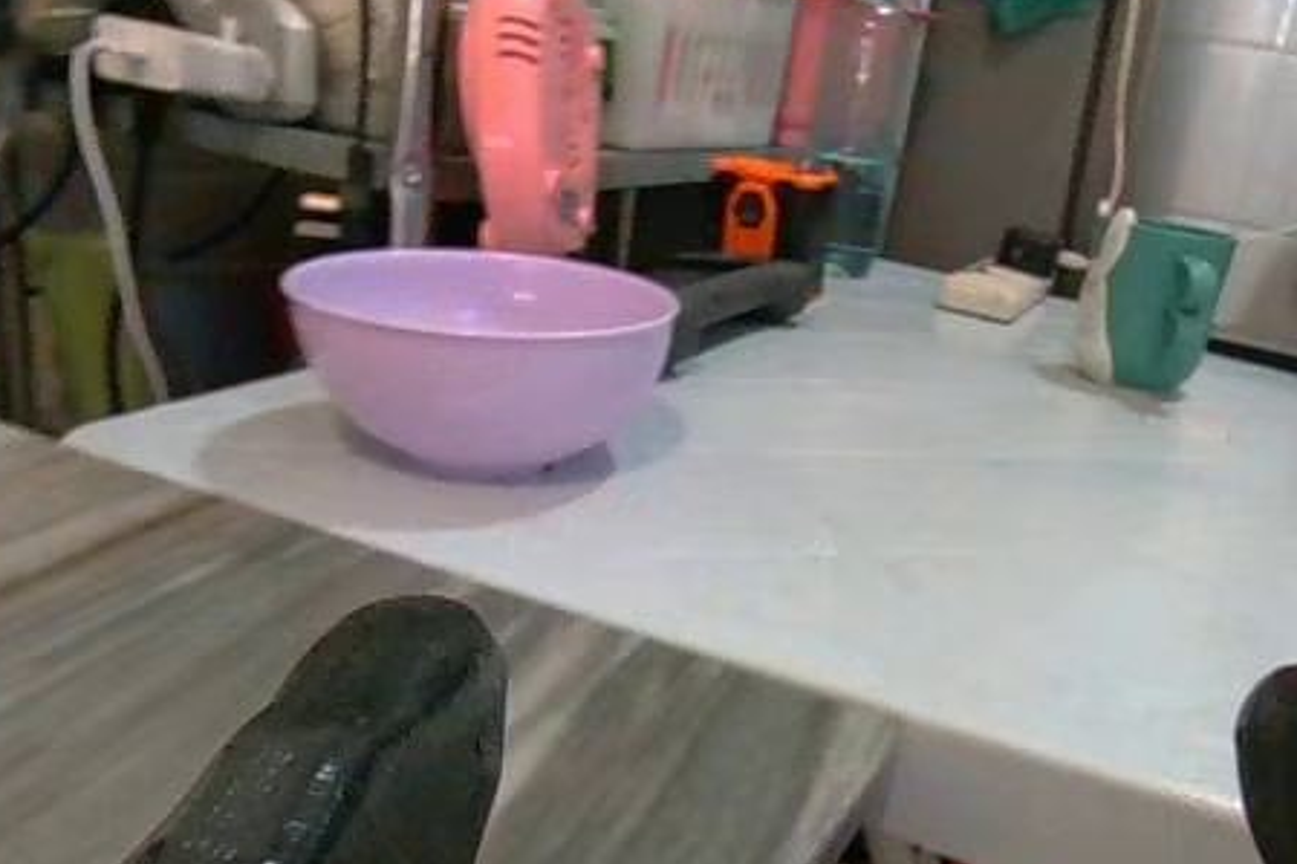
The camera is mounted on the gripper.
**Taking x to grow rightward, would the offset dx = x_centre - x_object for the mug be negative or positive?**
negative

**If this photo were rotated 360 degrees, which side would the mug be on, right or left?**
right

